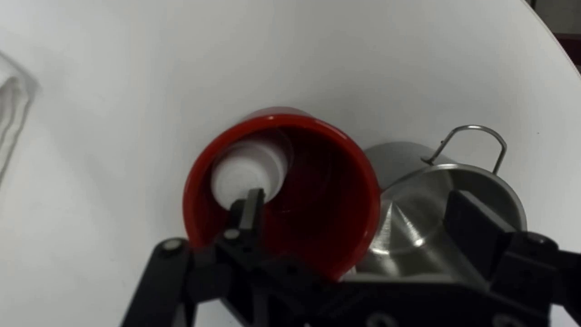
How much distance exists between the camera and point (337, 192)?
0.219 m

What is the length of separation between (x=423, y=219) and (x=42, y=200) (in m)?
0.270

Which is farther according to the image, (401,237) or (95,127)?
(401,237)

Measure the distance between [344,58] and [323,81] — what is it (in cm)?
1.9

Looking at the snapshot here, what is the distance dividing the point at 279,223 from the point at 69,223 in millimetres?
152

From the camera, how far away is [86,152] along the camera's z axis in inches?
8.89

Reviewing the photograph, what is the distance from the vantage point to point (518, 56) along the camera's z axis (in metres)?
0.216

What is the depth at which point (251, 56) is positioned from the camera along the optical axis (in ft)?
0.695

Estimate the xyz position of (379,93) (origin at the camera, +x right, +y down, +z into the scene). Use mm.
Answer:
(58, -47, 221)

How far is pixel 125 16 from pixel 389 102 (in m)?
0.175

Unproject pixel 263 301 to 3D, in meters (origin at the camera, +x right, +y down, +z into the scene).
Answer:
(-0.008, 0.039, 0.096)

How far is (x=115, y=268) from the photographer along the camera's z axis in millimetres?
251

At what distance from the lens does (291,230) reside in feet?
0.737

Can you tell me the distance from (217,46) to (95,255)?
0.177 metres

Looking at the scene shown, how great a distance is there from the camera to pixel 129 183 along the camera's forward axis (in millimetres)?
233

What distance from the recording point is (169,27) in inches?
8.07

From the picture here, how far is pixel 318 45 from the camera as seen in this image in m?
0.211

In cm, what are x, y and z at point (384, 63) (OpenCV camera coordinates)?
(6.0, -6.6, 21.5)

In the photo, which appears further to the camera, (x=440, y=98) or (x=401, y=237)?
(x=401, y=237)

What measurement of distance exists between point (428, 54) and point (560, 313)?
23.1 centimetres

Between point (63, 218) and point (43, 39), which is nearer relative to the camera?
point (43, 39)
